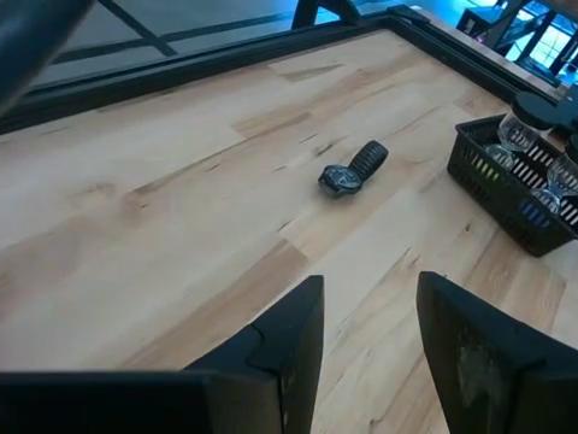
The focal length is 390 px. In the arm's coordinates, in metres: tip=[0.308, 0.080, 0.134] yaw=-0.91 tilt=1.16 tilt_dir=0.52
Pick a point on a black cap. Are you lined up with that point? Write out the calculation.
Black cap: at (534, 109)
Where the gripper would land if lowered vertically: below the picture
Gap right in the picture ≈ 0.184 m
Gap up in the picture ≈ 0.257 m
Picture right, in the arm's axes = (cos(yaw), sin(yaw)) = (cos(-0.91), sin(-0.91)) = (0.614, -0.790)
Picture up, in the arm's axes = (-sin(yaw), cos(yaw)) = (0.790, 0.614)
Move = gap right × picture right + gap up × picture up = 0.184 × (0.614, -0.790) + 0.257 × (0.790, 0.614) = (0.316, 0.012) m
Goal = tip + move = (0.308, 0.080) + (0.316, 0.012) = (0.624, 0.092) m
Distance to move = √(0.316² + 0.012²) = 0.316 m
Lined up (within 0.02 m)? 0.316 ≥ 0.02, so no
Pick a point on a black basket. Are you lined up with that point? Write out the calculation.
Black basket: at (542, 229)
Where the gripper would land if lowered vertically: below the picture
Gap right in the picture ≈ 0.215 m
Gap up in the picture ≈ 0.181 m
Picture right, in the arm's axes = (cos(yaw), sin(yaw)) = (cos(-0.91), sin(-0.91)) = (0.614, -0.790)
Picture up, in the arm's axes = (-sin(yaw), cos(yaw)) = (0.790, 0.614)
Move = gap right × picture right + gap up × picture up = 0.215 × (0.614, -0.790) + 0.181 × (0.790, 0.614) = (0.275, -0.059) m
Goal = tip + move = (0.308, 0.080) + (0.275, -0.059) = (0.583, 0.021) m
Distance to move = √(0.275² + (-0.059)²) = 0.281 m
Lined up (within 0.02 m)? 0.281 ≥ 0.02, so no
